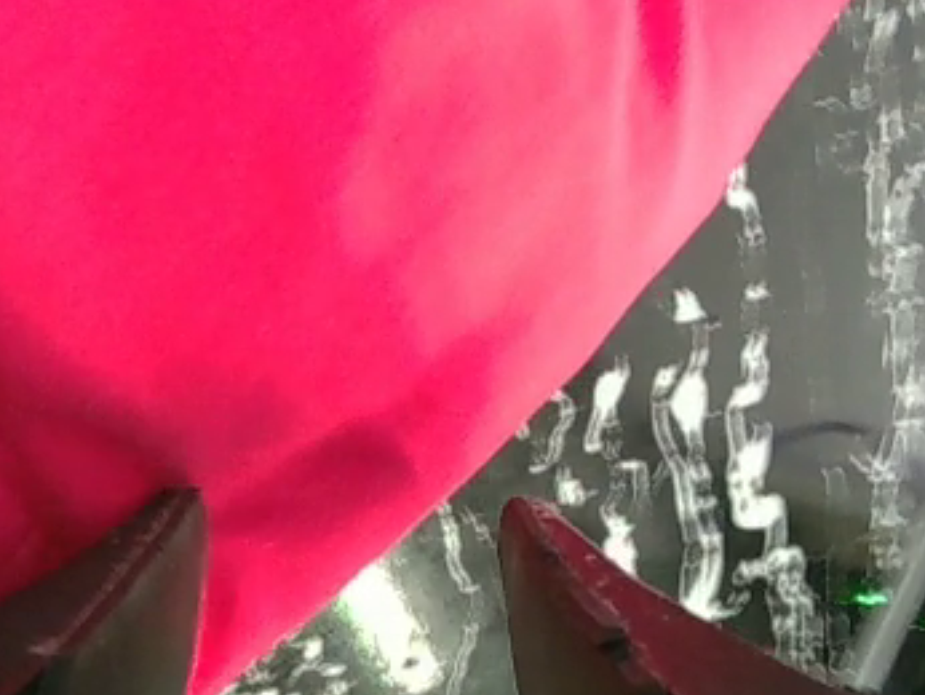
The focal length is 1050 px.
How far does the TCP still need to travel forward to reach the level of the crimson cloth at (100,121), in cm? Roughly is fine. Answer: About 2 centimetres, forward only.
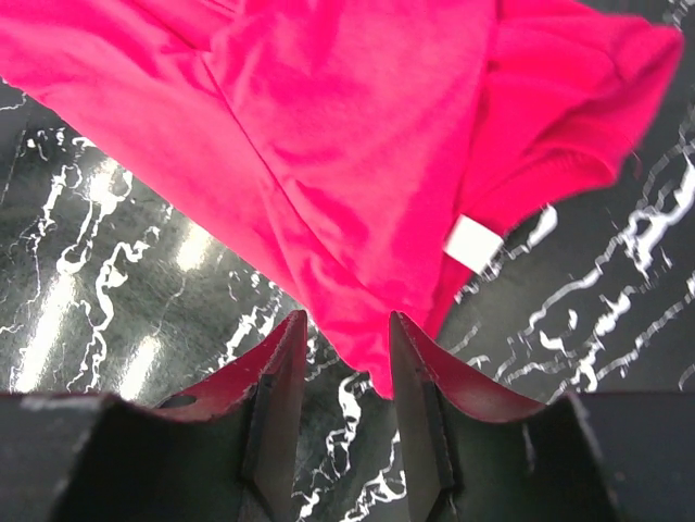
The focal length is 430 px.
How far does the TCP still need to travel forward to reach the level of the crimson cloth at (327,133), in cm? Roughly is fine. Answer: About 15 centimetres, forward only.
